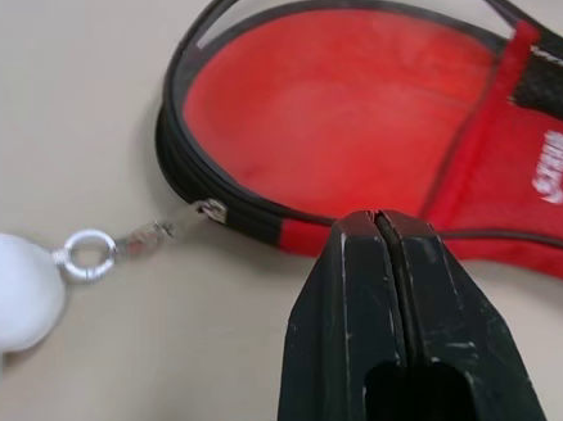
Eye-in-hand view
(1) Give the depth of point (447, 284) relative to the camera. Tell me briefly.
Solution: The range from the camera to point (447, 284) is 67 mm.
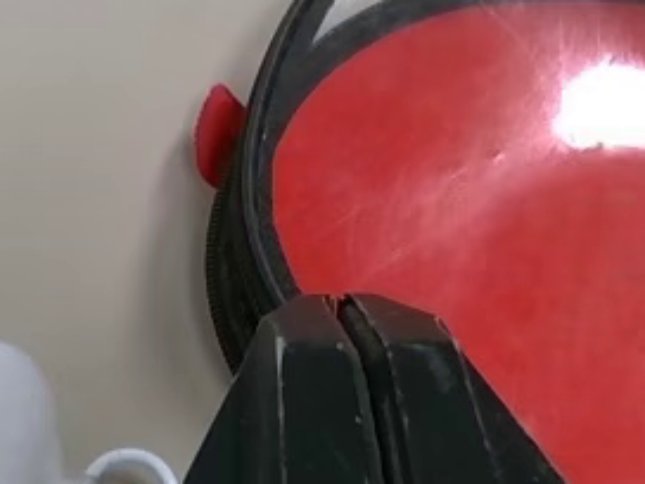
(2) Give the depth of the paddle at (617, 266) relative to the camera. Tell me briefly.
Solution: The range from the camera to the paddle at (617, 266) is 178 mm.
